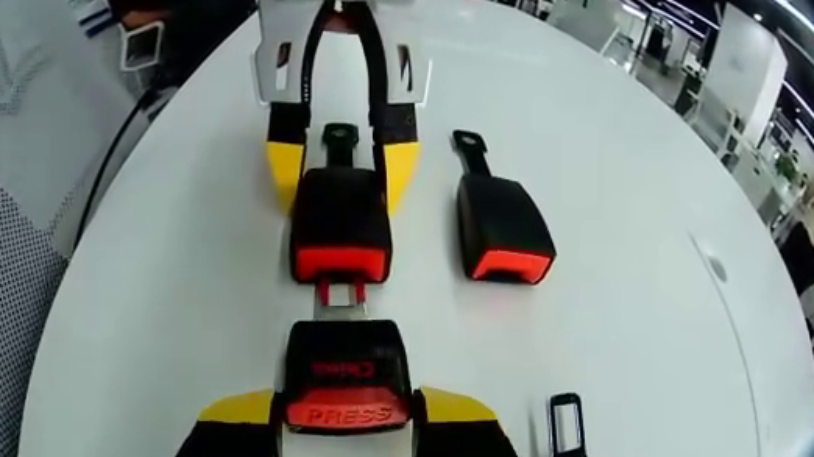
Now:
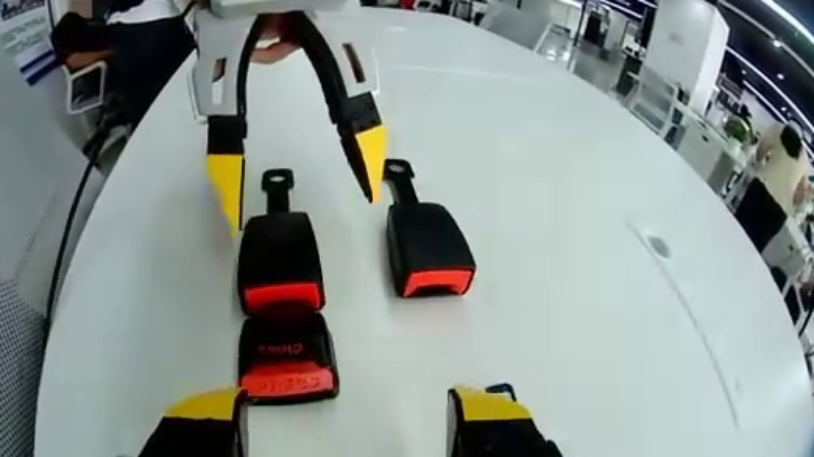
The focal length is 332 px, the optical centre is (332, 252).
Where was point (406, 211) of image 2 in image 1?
[481, 183]
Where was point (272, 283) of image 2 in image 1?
[329, 245]
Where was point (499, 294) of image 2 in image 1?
[570, 289]
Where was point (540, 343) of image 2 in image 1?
[606, 351]
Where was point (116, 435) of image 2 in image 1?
[118, 398]
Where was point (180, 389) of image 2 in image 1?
[201, 353]
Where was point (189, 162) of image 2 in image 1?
[243, 112]
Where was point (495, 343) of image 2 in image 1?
[563, 344]
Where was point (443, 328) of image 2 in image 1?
[512, 319]
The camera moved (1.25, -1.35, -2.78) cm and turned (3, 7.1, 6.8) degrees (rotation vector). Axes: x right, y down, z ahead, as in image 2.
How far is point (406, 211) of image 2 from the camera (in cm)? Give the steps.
Same point in image 1: (481, 183)
Lens distortion: too large to triangulate
Depth by eye ≈ 23.1 cm
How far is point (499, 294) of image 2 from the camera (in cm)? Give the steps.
Same point in image 1: (570, 289)
Lens distortion: too large to triangulate
Depth by eye ≈ 21.8 cm
